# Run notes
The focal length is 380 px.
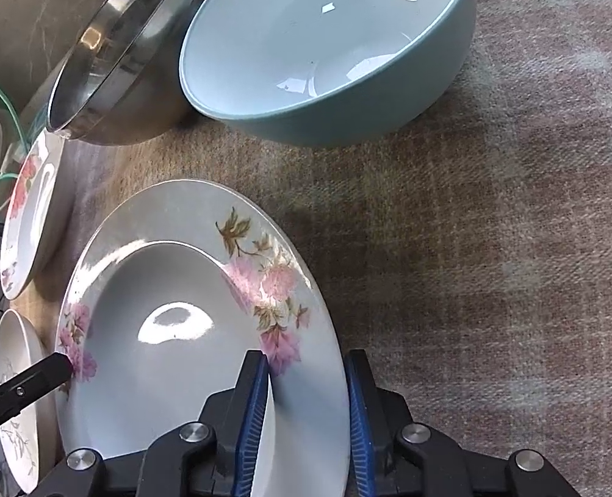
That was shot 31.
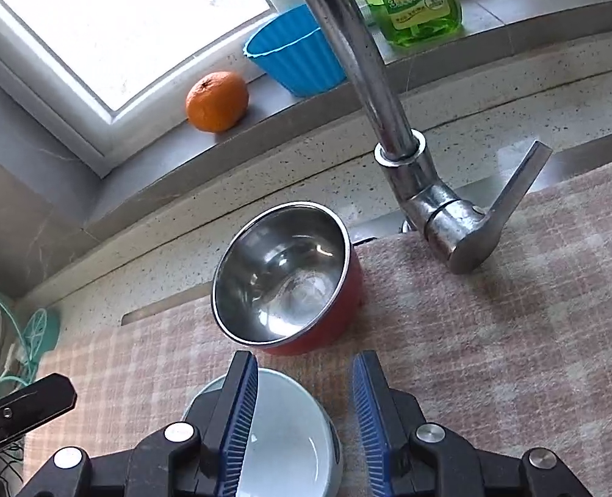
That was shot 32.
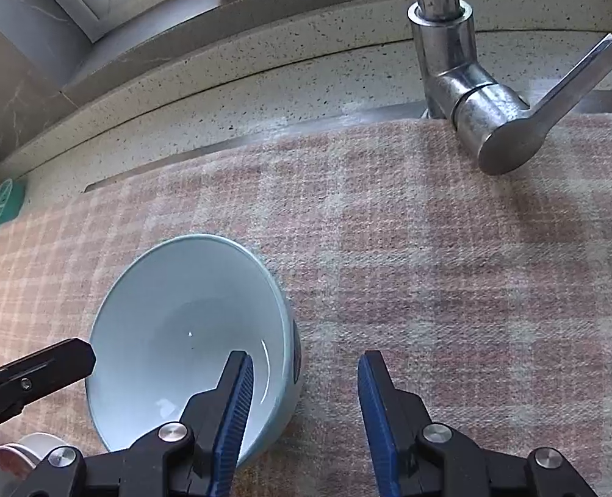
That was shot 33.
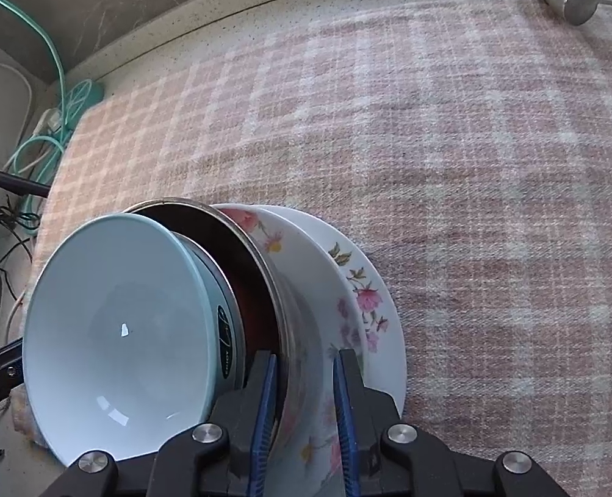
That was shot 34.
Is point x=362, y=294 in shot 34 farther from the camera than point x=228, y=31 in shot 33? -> no
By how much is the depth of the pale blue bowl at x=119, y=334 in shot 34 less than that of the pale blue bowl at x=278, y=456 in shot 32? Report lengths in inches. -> 2.5in
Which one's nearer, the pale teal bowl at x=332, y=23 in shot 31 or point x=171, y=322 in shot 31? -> the pale teal bowl at x=332, y=23 in shot 31
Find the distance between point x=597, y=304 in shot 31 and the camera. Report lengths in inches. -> 3.6in
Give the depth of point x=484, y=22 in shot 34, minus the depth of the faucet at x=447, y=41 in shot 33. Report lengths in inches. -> 3.7in
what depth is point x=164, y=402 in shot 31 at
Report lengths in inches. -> 6.5in
